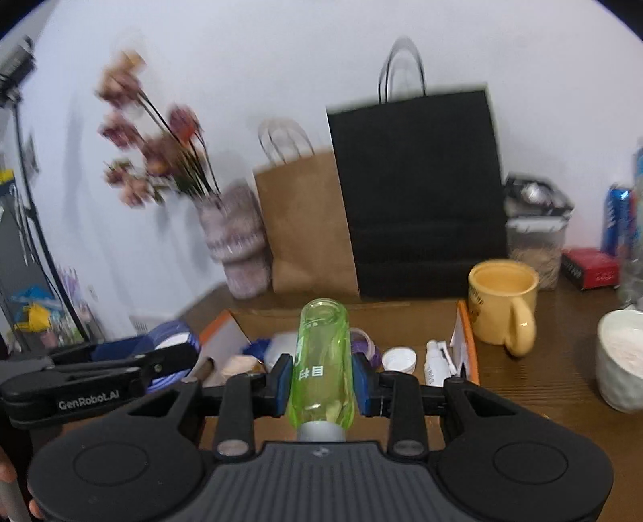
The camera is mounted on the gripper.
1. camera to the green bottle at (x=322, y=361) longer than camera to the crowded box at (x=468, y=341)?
no
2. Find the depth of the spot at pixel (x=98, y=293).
around 1.295 meters
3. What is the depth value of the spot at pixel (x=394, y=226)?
around 0.451 meters
